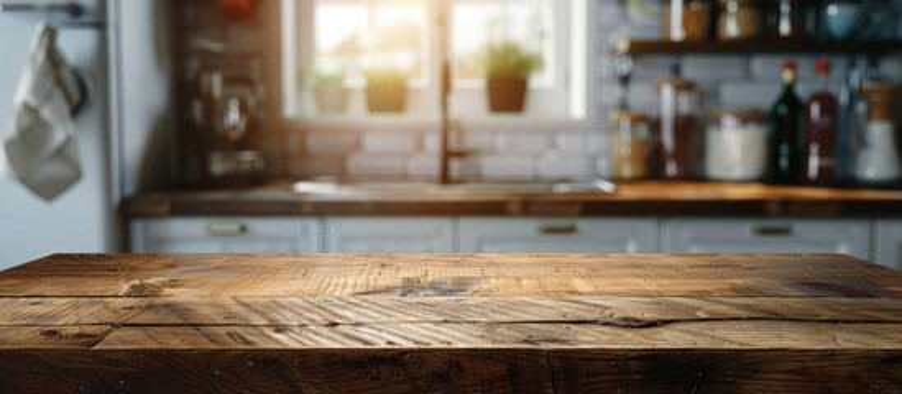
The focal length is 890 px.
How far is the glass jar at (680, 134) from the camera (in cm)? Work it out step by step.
Edges: (680, 78), (682, 178)
Real size ≈ 36.7 cm
Size in the image = √((682 − 680)² + (178 − 78)²) = 100 px
Depth = focal length × real size / size in the image = 890 × 36.7 / 100 = 326.6 cm
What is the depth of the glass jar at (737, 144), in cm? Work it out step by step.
Edges: (737, 108), (737, 181)
Real size ≈ 25.9 cm
Size in the image = 181 − 108 = 73 px
Depth = focal length × real size / size in the image = 890 × 25.9 / 73 = 315.8 cm
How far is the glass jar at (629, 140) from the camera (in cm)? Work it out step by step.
Edges: (629, 109), (630, 179)
Real size ≈ 25.3 cm
Size in the image = √((630 − 629)² + (179 − 109)²) = 70 px
Depth = focal length × real size / size in the image = 890 × 25.3 / 70 = 321.7 cm
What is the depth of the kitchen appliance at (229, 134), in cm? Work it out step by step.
Edges: (221, 69), (232, 186)
Real size ≈ 40.2 cm
Size in the image = √((232 − 221)² + (186 − 69)²) = 118 px
Depth = focal length × real size / size in the image = 890 × 40.2 / 118 = 303.2 cm
